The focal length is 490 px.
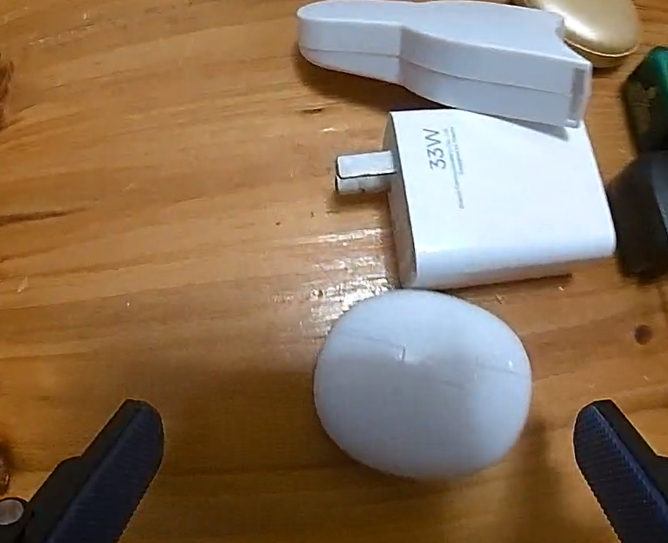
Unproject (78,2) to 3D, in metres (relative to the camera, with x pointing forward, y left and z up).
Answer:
(0.159, 0.106, 0.108)

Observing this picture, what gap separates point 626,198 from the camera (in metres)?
0.128

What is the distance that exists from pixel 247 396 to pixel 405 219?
0.204 ft

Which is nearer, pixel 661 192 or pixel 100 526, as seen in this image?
pixel 100 526

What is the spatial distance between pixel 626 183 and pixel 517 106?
48mm

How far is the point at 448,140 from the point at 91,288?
0.108 m

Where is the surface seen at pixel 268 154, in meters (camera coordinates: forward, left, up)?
(0.143, 0.020, 0.035)

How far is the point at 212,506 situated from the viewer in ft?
0.395

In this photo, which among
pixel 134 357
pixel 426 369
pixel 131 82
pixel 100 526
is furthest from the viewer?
pixel 131 82

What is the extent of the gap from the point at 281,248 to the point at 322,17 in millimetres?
67

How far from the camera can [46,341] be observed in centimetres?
13.0

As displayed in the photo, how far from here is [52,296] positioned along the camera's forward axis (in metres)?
0.133

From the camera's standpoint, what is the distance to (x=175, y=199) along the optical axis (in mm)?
140

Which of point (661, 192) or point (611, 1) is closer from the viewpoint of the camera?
point (661, 192)

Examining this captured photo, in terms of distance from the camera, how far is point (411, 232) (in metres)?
0.112

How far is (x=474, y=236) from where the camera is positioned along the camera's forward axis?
4.35 inches

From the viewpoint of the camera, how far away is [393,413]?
10.6 cm

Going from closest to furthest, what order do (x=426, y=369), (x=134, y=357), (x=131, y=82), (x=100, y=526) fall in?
(x=100, y=526)
(x=426, y=369)
(x=134, y=357)
(x=131, y=82)

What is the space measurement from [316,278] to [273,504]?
0.063 meters

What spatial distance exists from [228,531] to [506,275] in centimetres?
10.1

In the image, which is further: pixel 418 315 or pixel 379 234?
pixel 379 234

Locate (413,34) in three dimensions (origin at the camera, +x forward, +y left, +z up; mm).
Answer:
(116, -20, 61)

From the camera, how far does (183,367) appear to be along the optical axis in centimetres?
12.9
